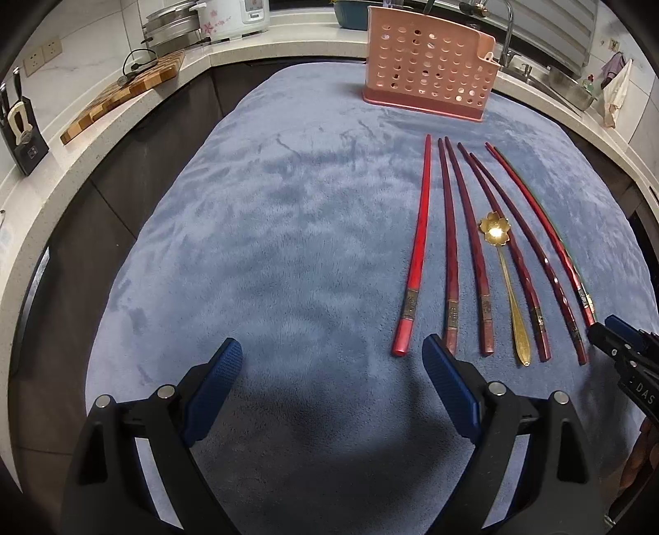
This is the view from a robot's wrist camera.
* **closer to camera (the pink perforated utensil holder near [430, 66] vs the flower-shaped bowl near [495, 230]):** flower-shaped bowl
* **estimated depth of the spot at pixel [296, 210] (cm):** 17.7
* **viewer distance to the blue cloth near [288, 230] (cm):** 16.7
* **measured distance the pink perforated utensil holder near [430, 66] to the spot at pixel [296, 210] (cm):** 26.4
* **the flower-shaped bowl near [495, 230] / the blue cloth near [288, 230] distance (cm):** 15.6
